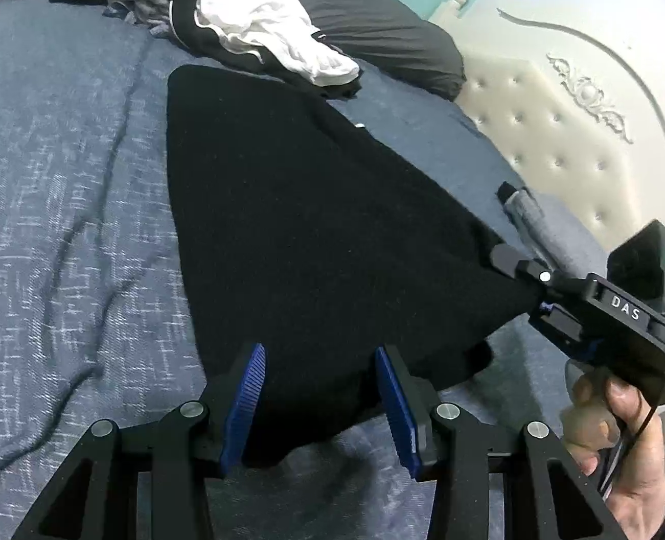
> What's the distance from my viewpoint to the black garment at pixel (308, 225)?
17.2 centimetres.
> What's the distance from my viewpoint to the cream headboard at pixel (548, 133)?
69.3 centimetres.
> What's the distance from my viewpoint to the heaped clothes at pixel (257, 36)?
34.1 centimetres.
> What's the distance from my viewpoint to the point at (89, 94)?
17.8 centimetres.
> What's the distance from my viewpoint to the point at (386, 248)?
17.6 centimetres.
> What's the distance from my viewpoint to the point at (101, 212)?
14.2 centimetres.
